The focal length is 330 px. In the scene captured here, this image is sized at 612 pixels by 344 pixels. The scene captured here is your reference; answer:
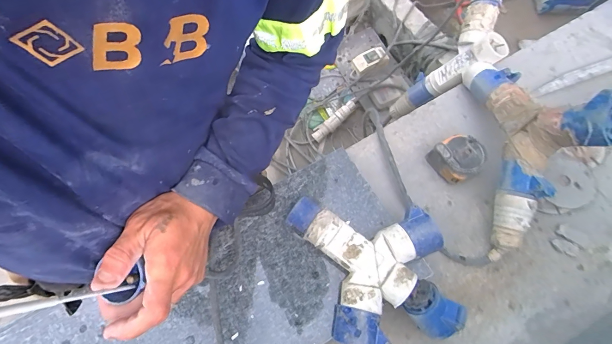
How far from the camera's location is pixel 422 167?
1.776ft

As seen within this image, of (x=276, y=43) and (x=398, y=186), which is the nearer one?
(x=276, y=43)

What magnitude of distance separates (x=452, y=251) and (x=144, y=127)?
432 millimetres

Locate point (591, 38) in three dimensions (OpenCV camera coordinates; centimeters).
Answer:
(49.7, -23.5, 59.8)

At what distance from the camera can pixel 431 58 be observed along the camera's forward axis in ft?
4.067

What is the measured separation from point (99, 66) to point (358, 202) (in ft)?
1.247

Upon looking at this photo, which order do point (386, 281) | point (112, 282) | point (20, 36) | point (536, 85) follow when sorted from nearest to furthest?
point (20, 36) < point (112, 282) < point (386, 281) < point (536, 85)

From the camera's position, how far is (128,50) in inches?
6.81

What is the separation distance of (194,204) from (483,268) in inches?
16.13

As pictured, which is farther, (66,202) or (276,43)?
(276,43)

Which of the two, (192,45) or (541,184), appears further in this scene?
(541,184)

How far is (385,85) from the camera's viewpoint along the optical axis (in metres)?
1.355

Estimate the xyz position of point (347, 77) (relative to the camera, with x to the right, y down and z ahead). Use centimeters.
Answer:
(17.2, -40.0, 138.2)

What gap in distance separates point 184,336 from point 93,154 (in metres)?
0.306

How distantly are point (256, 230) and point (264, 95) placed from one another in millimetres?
216

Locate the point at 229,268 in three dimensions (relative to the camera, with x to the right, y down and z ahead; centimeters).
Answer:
(-10.8, 13.4, 45.8)

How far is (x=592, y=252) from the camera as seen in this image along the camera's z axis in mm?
481

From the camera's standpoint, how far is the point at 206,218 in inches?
12.34

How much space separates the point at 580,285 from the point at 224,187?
492 mm

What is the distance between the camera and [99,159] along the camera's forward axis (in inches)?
9.00

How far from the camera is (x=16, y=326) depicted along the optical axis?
0.432 m

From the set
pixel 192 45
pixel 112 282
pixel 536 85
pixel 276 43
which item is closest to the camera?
pixel 192 45

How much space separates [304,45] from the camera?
12.22 inches
